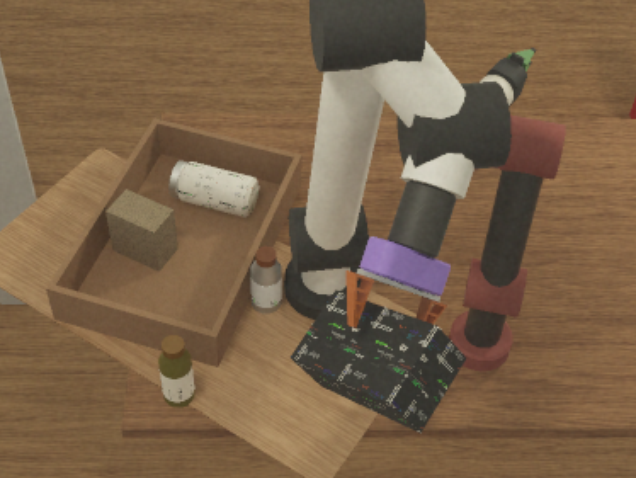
Work out how far the box at <141, 230> is from the camera's viewpoint.
Answer: Close to 1.48 meters.
farther from camera: the point at <80, 451> or the point at <480, 125>?
Answer: I'd go with the point at <80, 451>.
quick q: the bottle at <266, 281> under 3.2 meters from the cam?
Answer: yes
Please tell me the depth of the point at <538, 123> as seen from the camera.
Answer: Approximately 1.21 meters.
Along the viewing direction, how far away is the point at <233, 218>?
Answer: Approximately 1.62 meters.
I want to know how far the bottle at <266, 281> is from the box at <141, 230>.
Answer: About 0.21 meters apart.
What distance separates the point at <446, 220> from the camera?
Answer: 1.07 meters or so.
